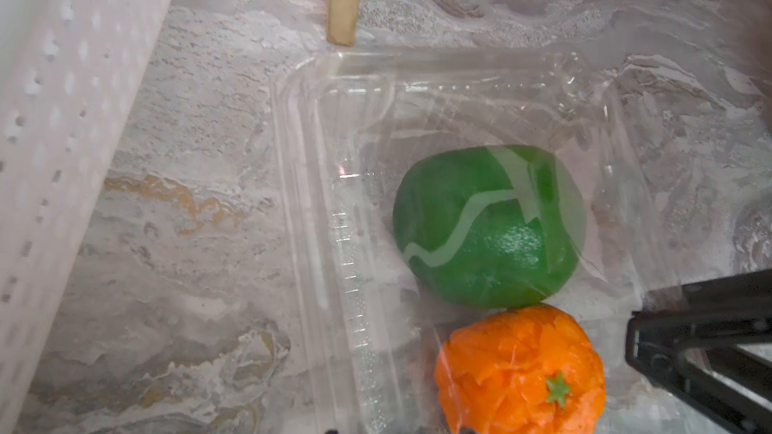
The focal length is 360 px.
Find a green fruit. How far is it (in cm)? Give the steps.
Location: (486, 206)
Opposite edges: (488, 147), (488, 307)
Apparent size = 307 − 147 = 160 px
Physical size ≈ 5.6 cm
Depth = focal length × physical size / apparent size = 360 × 5.6 / 160 = 12.6 cm
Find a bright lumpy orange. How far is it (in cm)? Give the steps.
Location: (504, 359)
Opposite edges: (451, 429), (602, 366)
Apparent size = √((602 − 451)² + (429 − 366)²) = 164 px
Physical size ≈ 5.8 cm
Depth = focal length × physical size / apparent size = 360 × 5.8 / 164 = 12.7 cm
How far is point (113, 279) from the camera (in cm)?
14.3
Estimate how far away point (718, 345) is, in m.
0.10
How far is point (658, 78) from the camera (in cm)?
25.2
